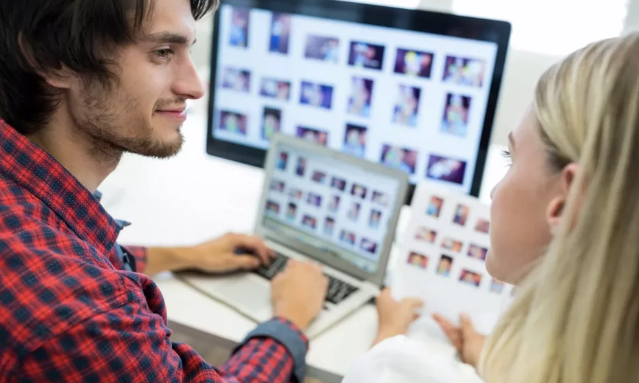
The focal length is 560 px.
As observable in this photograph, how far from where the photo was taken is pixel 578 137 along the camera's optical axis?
51 centimetres

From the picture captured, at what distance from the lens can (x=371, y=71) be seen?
3.73 ft

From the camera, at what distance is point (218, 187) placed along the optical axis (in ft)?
4.77

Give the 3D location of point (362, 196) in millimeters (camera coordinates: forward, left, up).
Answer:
(1051, -82, -9)

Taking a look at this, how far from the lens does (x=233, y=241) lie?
1100 millimetres

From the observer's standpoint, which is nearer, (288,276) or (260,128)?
(288,276)

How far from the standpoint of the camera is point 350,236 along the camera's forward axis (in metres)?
1.07

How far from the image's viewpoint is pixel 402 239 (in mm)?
1044

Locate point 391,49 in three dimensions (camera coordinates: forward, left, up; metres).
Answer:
(1.10, -0.14, 0.28)

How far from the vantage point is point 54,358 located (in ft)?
1.80

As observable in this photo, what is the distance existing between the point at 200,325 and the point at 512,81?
124 centimetres

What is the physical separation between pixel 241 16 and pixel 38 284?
0.83 m

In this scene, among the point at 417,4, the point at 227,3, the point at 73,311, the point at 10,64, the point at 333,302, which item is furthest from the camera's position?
the point at 417,4

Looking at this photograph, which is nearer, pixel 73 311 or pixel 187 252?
pixel 73 311

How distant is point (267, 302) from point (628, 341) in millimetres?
609

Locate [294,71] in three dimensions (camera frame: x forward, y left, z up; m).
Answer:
(1.21, 0.06, 0.26)

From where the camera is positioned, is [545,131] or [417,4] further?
[417,4]

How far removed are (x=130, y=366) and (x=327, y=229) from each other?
0.56m

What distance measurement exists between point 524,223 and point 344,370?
1.26ft

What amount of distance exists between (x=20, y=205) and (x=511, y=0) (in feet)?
5.83

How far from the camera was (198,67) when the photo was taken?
6.54ft

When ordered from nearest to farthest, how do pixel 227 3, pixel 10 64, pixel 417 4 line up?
pixel 10 64 → pixel 227 3 → pixel 417 4

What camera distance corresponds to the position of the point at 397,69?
3.63 ft
